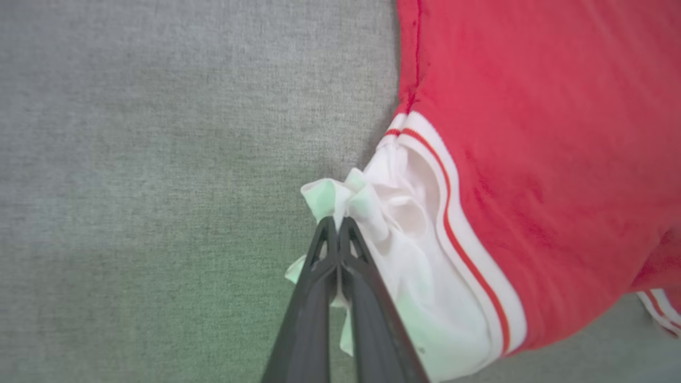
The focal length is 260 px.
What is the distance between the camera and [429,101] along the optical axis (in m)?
0.14

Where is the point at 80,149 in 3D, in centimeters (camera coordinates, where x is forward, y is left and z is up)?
(10.6, 11.2, 1.4)

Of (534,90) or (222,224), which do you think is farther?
(534,90)

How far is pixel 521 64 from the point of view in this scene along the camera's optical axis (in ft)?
0.52

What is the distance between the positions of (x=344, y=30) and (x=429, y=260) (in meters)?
0.12

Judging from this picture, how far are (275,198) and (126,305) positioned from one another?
78 millimetres

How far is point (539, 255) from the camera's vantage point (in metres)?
0.14

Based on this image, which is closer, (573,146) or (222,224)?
(222,224)

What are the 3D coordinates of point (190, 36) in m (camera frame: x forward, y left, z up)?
(0.119, 0.071, 0.068)

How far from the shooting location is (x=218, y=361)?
0.12 meters

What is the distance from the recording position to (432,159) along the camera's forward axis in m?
0.13

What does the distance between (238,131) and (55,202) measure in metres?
0.08

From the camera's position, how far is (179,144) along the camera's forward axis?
11.4 centimetres

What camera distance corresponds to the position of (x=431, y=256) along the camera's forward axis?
0.12 meters

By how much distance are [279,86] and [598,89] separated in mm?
211

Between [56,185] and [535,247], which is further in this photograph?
[535,247]

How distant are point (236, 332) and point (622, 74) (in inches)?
11.55

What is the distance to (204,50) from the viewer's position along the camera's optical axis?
11.9 cm

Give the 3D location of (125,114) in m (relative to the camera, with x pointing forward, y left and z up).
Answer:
(0.110, 0.094, 0.030)

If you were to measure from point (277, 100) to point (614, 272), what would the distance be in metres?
0.22

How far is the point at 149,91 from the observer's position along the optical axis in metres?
0.11
